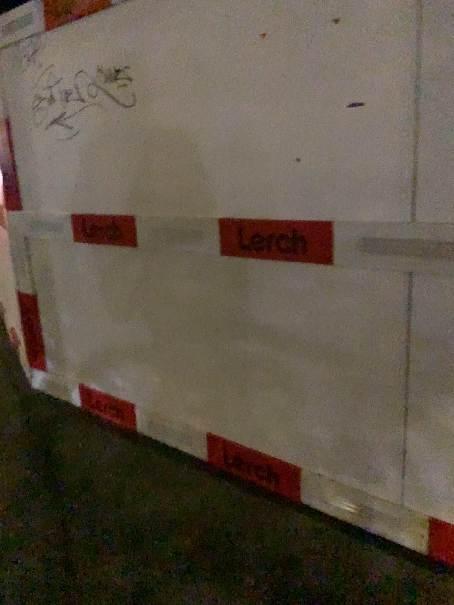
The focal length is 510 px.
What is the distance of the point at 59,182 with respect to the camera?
8.72 ft

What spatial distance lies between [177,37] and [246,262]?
2.92ft

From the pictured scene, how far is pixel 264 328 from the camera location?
6.54 ft

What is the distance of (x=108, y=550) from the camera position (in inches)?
72.6

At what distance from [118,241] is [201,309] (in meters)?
0.57

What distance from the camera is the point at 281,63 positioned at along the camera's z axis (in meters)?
1.67

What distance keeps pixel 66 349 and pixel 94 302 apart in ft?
1.66

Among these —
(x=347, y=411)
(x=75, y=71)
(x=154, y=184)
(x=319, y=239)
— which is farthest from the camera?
(x=75, y=71)

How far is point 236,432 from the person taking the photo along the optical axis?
7.32ft

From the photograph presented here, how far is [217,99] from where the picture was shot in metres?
1.88

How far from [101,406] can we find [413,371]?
180 centimetres

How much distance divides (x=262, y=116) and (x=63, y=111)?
3.98 feet

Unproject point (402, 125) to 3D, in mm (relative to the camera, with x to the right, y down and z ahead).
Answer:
(514, -499, 1481)

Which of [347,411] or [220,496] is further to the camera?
[220,496]

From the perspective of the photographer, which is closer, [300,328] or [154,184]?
[300,328]

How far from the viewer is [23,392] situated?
10.7 feet

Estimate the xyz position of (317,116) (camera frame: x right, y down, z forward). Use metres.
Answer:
(0.29, -0.58, 1.64)

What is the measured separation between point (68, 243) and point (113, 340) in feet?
1.87

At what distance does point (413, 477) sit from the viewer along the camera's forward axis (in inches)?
67.6

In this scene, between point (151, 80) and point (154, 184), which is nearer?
point (151, 80)

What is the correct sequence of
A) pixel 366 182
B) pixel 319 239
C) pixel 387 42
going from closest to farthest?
pixel 387 42 → pixel 366 182 → pixel 319 239

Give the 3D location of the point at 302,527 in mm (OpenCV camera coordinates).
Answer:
(287, 866, 1899)

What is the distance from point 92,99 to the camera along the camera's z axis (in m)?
2.34
